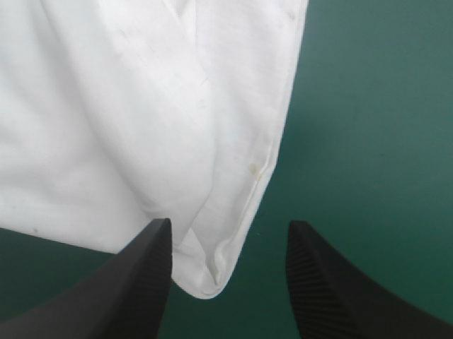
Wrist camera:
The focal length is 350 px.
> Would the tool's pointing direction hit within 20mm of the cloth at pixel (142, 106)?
Nope.
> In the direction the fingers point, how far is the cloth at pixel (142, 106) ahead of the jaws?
55mm.
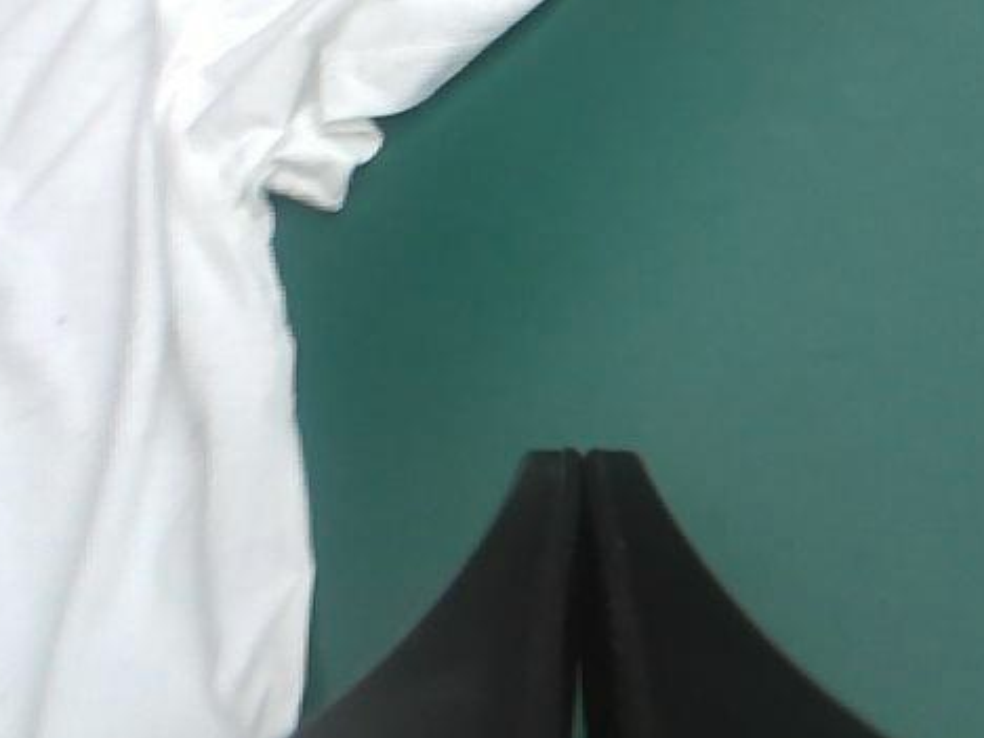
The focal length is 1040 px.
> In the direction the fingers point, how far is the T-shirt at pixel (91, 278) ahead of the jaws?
231mm.
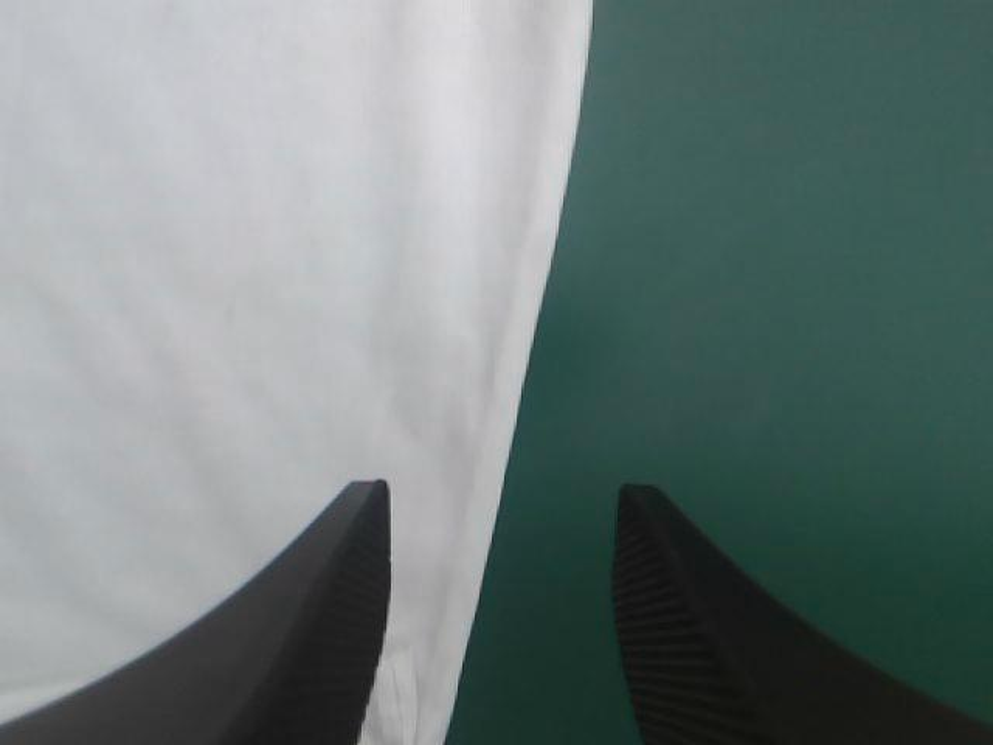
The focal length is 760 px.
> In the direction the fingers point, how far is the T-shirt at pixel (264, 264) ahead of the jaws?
117mm.
